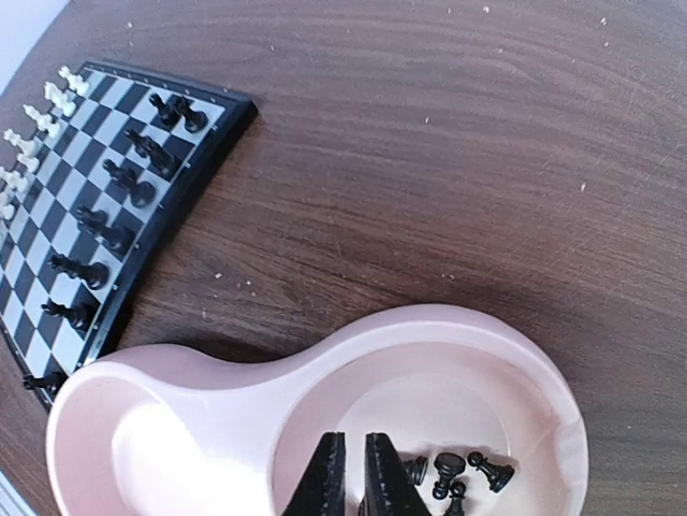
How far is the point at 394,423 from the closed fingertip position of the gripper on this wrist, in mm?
83

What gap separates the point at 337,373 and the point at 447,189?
0.121m

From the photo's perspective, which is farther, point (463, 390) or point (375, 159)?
point (375, 159)

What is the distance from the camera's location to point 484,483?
5.92 inches

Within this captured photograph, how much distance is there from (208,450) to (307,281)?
104mm

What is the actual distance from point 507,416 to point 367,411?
0.070 m

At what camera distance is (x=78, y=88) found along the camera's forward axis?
280 millimetres

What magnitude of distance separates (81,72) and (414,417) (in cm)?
46.7

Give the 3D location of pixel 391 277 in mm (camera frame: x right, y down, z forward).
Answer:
(23, 12, 194)

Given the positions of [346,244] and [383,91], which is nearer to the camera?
[346,244]

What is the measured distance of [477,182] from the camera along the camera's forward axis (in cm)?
20.0

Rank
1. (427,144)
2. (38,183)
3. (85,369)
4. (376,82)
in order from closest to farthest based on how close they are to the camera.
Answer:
(85,369)
(427,144)
(376,82)
(38,183)

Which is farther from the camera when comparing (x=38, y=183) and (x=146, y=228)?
(x=38, y=183)

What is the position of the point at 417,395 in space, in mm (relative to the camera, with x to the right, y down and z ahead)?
(34, 69, 169)

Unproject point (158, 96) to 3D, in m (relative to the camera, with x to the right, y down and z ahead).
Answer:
(-0.145, -0.121, 0.232)

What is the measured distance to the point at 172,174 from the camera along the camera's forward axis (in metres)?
0.222

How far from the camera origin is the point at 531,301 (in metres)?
0.176

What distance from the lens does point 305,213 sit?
0.701 feet

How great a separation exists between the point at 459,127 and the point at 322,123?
89mm

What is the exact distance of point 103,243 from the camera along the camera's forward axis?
0.716 feet

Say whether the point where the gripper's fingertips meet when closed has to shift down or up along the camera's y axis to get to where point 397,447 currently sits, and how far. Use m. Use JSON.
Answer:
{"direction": "down", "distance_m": 0.041}

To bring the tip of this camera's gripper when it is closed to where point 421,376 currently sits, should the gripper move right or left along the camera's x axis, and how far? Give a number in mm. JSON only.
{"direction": "right", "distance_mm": 34}

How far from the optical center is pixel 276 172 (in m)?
0.226

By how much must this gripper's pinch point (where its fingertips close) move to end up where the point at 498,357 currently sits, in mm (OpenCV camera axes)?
(55, -16, 35)

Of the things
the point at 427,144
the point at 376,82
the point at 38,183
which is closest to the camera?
the point at 427,144

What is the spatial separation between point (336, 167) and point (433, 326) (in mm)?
124

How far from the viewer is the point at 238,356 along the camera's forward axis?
19.6 centimetres
